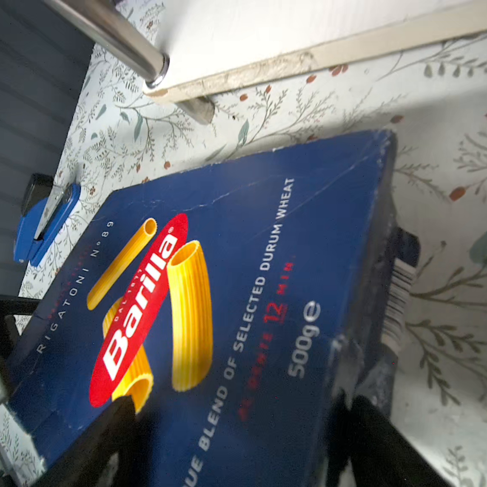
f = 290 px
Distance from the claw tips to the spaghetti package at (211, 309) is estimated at three centimetres.
